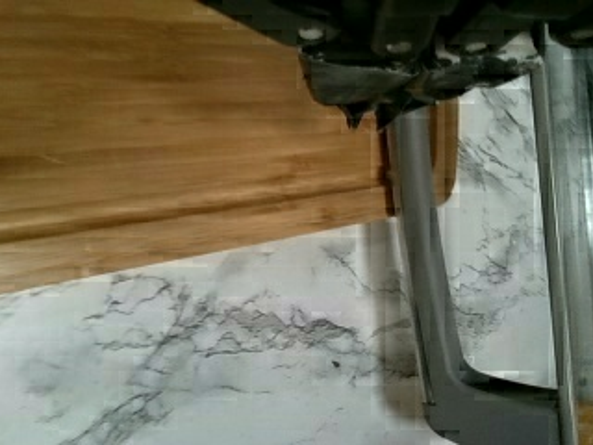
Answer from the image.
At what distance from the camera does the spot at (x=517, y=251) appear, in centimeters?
33.8
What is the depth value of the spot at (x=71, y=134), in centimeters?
18.1
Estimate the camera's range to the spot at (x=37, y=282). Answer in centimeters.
17.6
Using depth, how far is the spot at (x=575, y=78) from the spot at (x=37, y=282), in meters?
0.328
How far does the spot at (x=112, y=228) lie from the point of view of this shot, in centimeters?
18.8
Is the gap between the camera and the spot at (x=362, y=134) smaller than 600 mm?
yes
